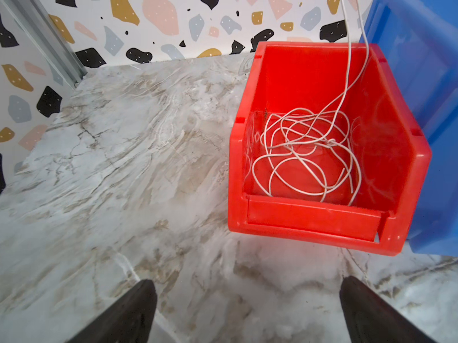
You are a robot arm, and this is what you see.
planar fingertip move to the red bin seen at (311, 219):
Right: 4.3 cm, up: 0.7 cm.
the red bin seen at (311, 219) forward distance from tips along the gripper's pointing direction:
4.0 cm.
